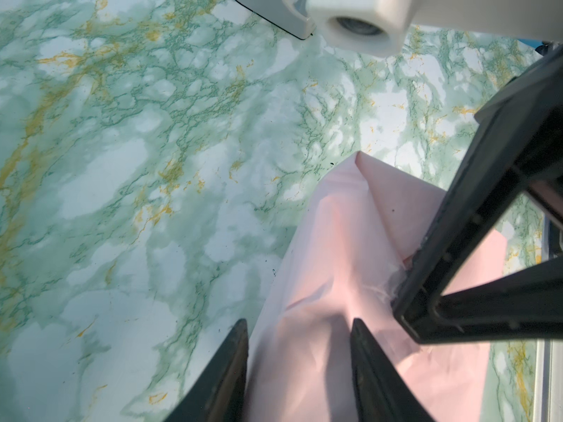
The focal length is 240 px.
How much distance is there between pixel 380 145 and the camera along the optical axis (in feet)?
0.920

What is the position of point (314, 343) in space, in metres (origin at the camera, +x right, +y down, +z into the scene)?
(0.013, 0.047, 0.092)

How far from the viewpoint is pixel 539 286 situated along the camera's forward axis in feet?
0.239

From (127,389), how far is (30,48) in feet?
1.032

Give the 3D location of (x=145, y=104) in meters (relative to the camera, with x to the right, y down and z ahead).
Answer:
(-0.140, -0.105, 0.248)

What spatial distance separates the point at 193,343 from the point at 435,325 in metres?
0.183

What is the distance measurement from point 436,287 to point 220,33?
335 mm

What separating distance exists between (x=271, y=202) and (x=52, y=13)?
0.304 meters

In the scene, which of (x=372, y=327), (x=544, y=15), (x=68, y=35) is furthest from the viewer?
(x=68, y=35)

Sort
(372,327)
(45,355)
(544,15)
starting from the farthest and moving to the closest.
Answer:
(45,355)
(372,327)
(544,15)

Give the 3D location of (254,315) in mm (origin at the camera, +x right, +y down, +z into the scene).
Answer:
(-22, 85, 214)

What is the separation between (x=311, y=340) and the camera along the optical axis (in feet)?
0.305

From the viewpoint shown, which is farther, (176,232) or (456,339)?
(176,232)

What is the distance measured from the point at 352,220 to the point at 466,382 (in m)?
0.076

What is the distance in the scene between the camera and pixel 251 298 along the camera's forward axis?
218 mm

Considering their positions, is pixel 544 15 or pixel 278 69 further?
pixel 278 69

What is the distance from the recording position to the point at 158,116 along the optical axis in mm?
247

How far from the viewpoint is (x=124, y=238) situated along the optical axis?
0.214m

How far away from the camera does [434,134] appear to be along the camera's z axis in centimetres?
29.7

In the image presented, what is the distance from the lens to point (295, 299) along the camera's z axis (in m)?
0.099

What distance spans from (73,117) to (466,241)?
318 millimetres

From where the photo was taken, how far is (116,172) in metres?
0.227
